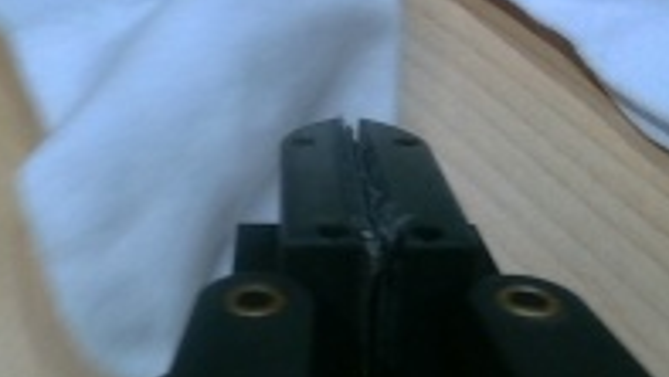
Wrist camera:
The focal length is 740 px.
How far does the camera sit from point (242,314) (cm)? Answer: 7.0 cm
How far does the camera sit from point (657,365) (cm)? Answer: 14.6 cm
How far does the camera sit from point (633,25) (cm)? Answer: 17.1 cm
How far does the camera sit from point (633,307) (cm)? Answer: 15.1 cm
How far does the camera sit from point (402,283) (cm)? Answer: 7.7 cm
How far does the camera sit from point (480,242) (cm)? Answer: 7.8 cm
